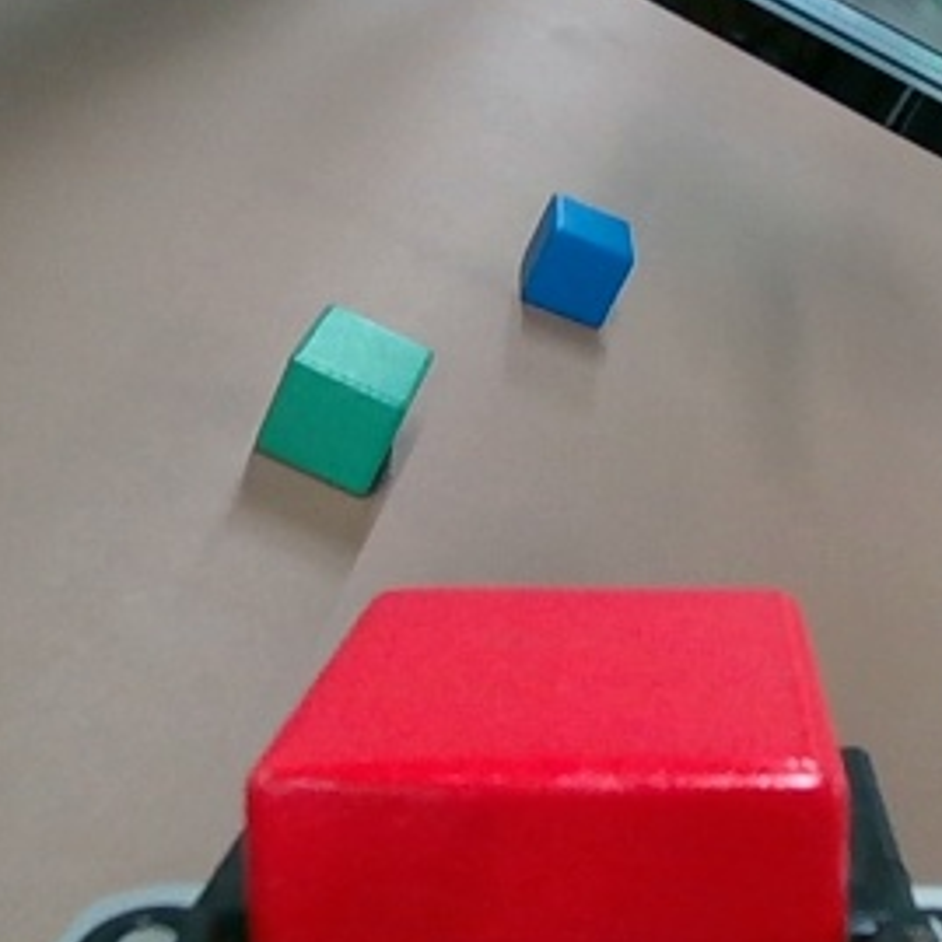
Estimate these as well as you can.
Q: Is the small solid blue cube at pixel 576,264's width under 13 cm? Return JSON.
A: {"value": true}
Q: Would the small green cube at pixel 351,379 go between two walls 3.8 cm apart? Return JSON.
A: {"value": false}
Q: What's the distance between the red block at pixel 548,814 and the small solid blue cube at pixel 576,264? [cm] Return JSON.
A: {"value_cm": 66.6}
Q: Looking at this photo, what's the depth of the small solid blue cube at pixel 576,264? [cm] Return JSON.
A: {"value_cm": 77.6}
